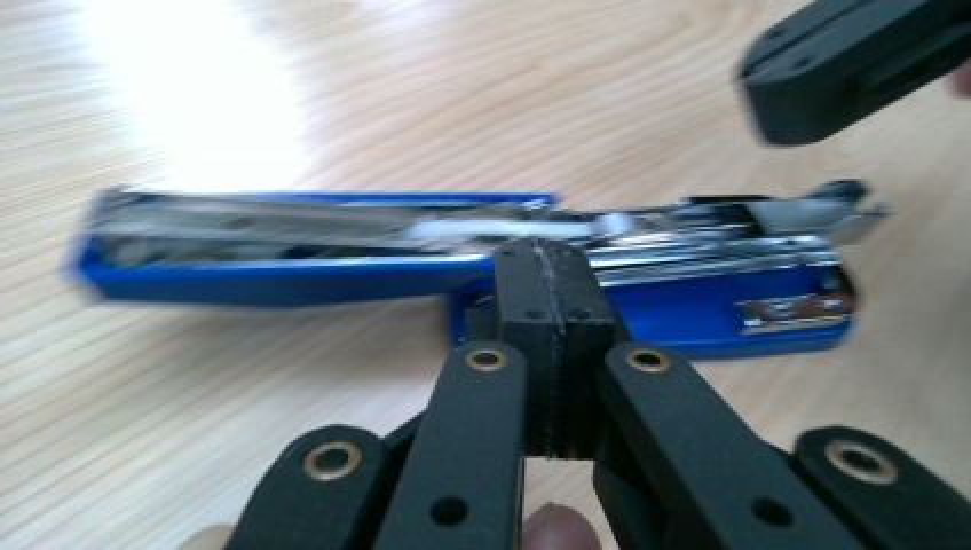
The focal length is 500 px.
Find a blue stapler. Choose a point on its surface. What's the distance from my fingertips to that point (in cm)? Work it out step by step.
Where the fingertips would meet: at (530, 284), depth ≈ 11.2 cm
Blue stapler: at (720, 269), depth ≈ 14.6 cm
Forward = object depth − fingertip depth = 14.6 − 11.2 = 3.4 cm
Right of the fingertips ≈ 5.9 cm
Down from the fingertips ≈ -0.4 cm
Distance = √(forward² + right² + down²) = √(3.4² + 5.9² + (-0.4)²) = 6.8 cm
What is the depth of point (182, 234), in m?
0.106
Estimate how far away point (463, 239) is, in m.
0.126
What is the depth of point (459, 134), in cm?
20.5
